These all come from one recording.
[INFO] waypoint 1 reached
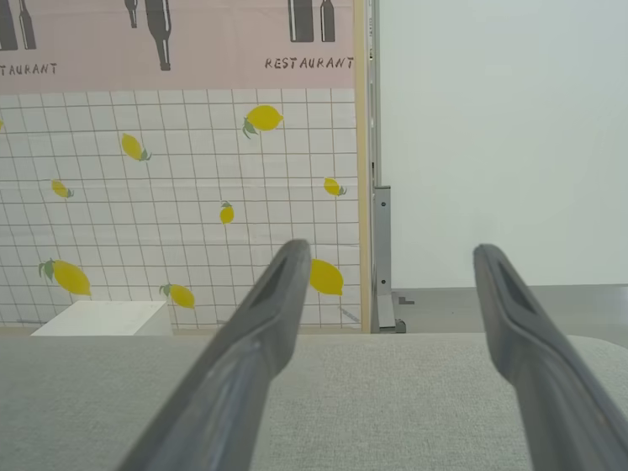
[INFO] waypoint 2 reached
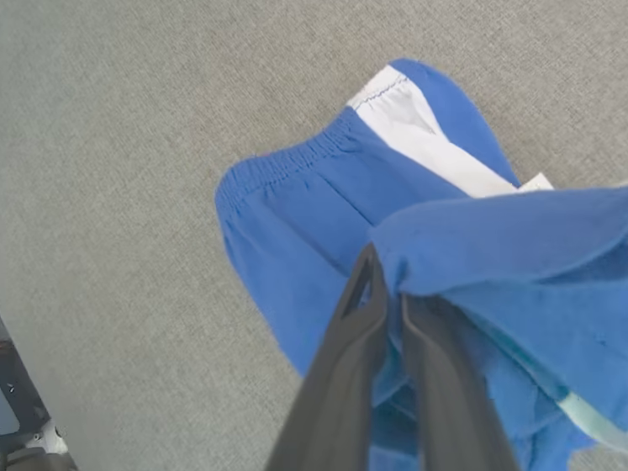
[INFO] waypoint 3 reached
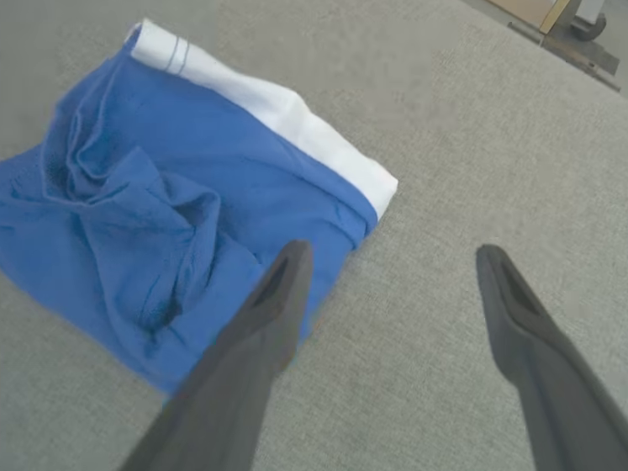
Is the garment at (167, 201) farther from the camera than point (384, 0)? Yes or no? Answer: No.
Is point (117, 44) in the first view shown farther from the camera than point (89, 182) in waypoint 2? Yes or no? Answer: Yes.
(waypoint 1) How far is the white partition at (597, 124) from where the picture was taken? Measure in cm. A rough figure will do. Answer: About 93 cm.
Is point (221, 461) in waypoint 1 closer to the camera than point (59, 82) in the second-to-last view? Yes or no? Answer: Yes.
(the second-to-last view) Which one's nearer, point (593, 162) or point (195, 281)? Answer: Point (593, 162).
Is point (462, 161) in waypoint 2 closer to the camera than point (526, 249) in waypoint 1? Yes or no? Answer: Yes.
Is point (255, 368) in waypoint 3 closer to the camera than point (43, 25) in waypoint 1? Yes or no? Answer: Yes.
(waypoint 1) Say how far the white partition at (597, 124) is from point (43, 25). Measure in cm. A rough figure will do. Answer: About 125 cm.
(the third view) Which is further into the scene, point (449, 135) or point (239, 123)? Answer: Point (449, 135).
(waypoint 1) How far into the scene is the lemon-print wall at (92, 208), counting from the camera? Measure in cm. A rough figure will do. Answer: About 99 cm.
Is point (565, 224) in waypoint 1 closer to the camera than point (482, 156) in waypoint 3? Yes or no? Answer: No.
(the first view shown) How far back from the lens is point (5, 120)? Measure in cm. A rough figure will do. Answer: About 95 cm.
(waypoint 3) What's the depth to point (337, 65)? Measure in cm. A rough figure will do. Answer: About 27 cm.
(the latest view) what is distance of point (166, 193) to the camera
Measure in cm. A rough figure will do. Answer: About 18 cm.
